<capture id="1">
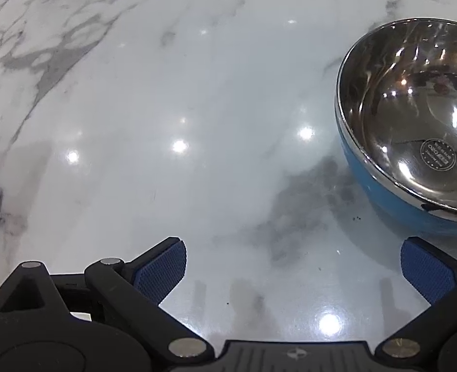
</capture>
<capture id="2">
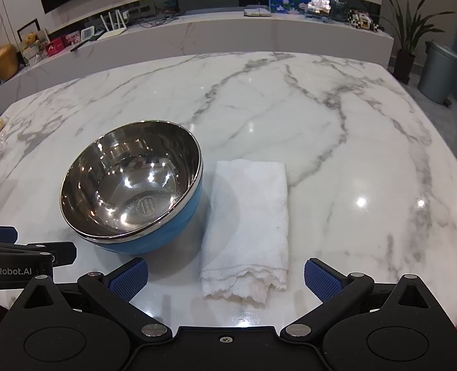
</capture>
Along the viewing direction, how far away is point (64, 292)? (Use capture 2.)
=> About 6.9 centimetres from the camera.
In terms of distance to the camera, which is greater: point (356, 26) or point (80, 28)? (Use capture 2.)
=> I think point (80, 28).
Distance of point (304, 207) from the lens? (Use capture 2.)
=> It's roughly 24.6 centimetres from the lens.
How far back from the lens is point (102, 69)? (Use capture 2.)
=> Roughly 141.9 centimetres from the viewpoint.
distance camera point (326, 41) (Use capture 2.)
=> About 122.2 centimetres.
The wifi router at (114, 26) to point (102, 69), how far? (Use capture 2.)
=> Roughly 34.0 centimetres.
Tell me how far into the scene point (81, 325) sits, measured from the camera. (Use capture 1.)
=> It's roughly 7.1 centimetres from the lens.
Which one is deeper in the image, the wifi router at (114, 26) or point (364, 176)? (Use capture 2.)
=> The wifi router at (114, 26) lies farther out.
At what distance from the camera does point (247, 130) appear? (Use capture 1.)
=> I'd say 25.7 centimetres.
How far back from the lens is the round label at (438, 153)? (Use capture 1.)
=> It's roughly 18.3 centimetres from the lens.
